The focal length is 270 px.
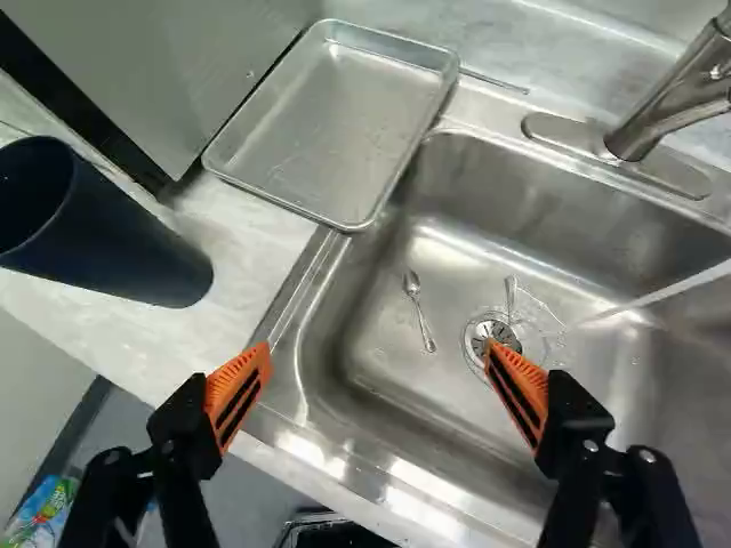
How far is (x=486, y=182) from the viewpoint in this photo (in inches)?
16.83

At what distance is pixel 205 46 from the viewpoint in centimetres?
27.9

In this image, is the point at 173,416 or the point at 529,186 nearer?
the point at 173,416

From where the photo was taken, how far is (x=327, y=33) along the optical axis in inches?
16.41

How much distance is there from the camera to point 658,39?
30.8 centimetres

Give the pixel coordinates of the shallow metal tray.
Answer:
(330, 131)

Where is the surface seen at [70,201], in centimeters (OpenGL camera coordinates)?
(-18.5, 5.1, -15.9)

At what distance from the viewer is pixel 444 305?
516mm

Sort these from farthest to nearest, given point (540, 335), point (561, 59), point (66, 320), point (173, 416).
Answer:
1. point (540, 335)
2. point (561, 59)
3. point (66, 320)
4. point (173, 416)

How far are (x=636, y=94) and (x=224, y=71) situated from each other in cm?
53.0

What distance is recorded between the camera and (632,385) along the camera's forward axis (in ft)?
1.481

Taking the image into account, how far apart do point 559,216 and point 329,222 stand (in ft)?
1.186

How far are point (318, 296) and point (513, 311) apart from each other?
1.261ft

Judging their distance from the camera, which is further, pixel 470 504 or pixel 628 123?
pixel 628 123

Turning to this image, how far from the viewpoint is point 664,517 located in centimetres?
7.8

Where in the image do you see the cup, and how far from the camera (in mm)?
(109, 234), 190 mm

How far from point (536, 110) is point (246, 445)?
1.831ft

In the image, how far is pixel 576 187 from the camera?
0.375 metres

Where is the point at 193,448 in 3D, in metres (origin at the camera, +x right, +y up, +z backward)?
(-0.073, -0.065, -0.107)
